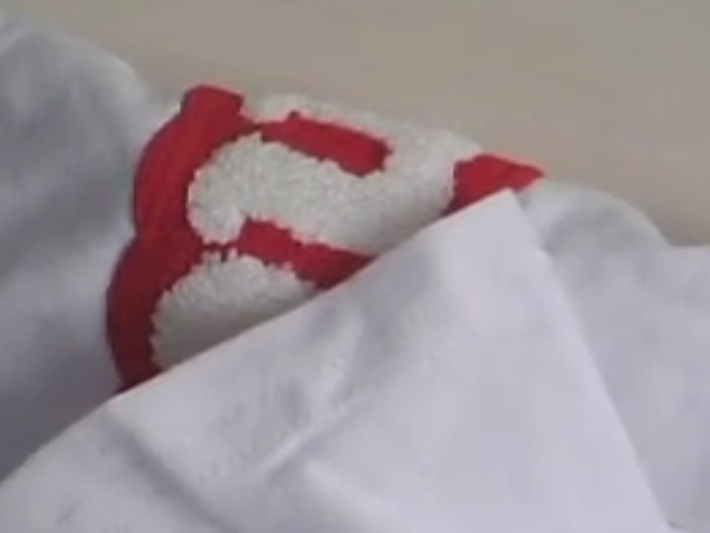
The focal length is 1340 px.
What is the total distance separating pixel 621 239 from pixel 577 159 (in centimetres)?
3.6

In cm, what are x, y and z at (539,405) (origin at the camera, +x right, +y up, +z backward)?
(3.1, -2.3, -22.5)

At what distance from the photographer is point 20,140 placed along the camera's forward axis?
28.6 cm

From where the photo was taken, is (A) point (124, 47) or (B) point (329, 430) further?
(A) point (124, 47)

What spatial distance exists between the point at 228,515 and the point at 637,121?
4.33 inches

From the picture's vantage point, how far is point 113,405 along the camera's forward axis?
0.236 m

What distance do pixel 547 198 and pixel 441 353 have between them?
0.038 m

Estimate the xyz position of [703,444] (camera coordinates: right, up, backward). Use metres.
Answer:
(0.060, -0.031, -0.232)

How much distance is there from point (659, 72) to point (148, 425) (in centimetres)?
11.9

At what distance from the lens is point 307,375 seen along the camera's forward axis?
0.229 metres

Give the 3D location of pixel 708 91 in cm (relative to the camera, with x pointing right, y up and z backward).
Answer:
(6.7, 3.3, -26.4)

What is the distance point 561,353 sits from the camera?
8.86 inches

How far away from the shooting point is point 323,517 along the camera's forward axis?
8.97 inches

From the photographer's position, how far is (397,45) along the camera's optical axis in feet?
0.919

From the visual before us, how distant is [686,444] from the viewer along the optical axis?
0.232 meters

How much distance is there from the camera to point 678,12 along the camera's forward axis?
0.268 m

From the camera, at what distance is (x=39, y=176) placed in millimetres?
278

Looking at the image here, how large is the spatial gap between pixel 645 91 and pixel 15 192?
0.129 metres

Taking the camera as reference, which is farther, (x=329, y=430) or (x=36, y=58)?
(x=36, y=58)
